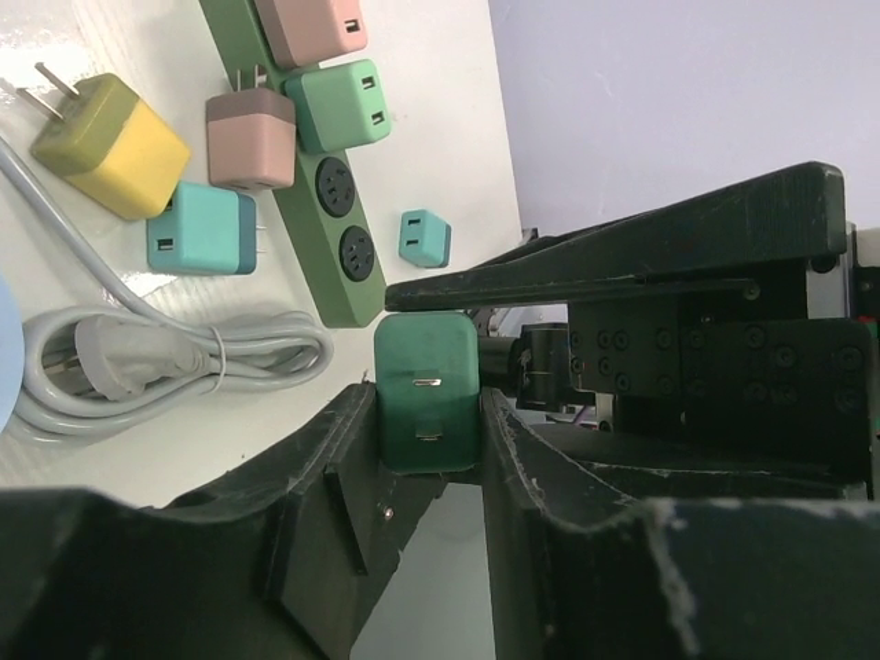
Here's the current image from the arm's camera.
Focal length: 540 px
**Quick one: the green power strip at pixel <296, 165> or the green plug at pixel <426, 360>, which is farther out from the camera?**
green power strip

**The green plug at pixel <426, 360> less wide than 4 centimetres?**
Yes

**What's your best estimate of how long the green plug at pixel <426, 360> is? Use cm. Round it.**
4

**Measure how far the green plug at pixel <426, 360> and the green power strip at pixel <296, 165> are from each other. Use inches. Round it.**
8

